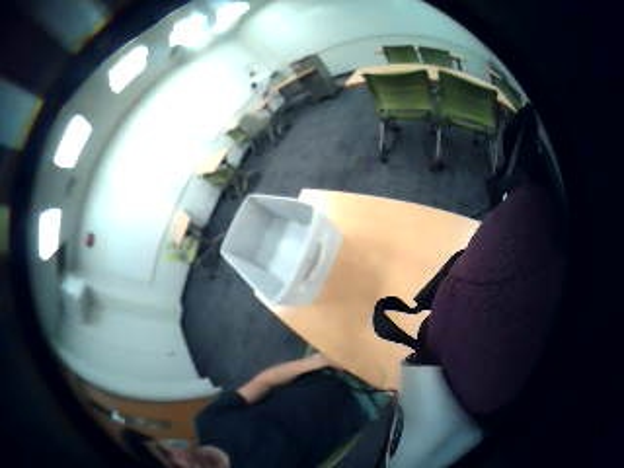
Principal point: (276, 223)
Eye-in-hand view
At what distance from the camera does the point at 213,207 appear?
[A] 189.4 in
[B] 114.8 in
B
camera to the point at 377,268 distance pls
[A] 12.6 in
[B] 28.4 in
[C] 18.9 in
A
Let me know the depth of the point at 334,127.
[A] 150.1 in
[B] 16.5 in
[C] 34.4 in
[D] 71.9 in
D
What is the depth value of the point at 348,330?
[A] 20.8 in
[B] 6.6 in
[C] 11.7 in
C
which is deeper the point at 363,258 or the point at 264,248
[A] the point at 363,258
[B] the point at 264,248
B
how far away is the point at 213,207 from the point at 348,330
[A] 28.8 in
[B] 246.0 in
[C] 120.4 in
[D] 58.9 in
C
